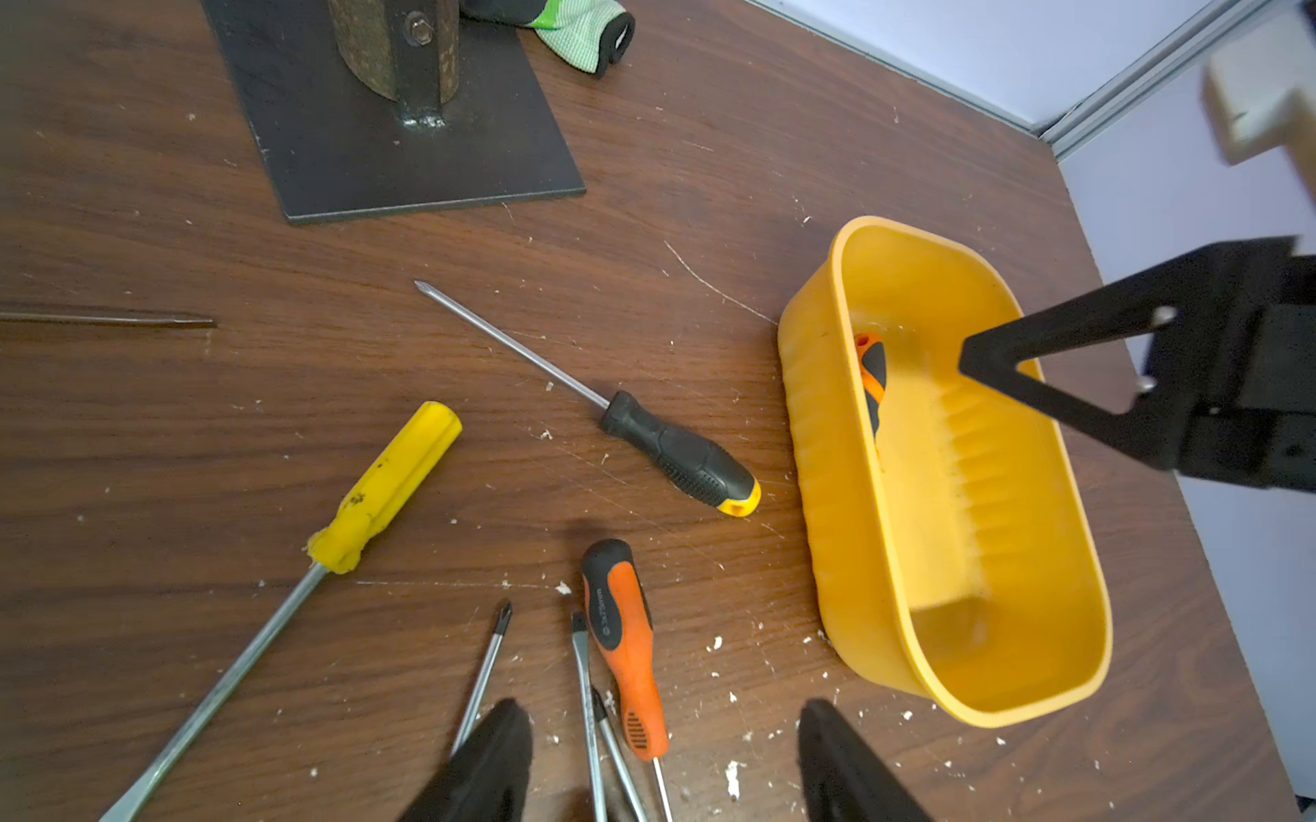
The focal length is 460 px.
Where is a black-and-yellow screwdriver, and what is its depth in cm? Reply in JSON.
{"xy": [696, 464], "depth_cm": 22.3}
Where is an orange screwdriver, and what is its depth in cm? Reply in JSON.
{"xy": [614, 594], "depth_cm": 19.0}
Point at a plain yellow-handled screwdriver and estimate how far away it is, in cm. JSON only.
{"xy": [367, 509], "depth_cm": 16.9}
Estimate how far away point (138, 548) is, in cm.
15.4
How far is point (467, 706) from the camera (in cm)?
17.6
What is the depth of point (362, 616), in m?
0.17
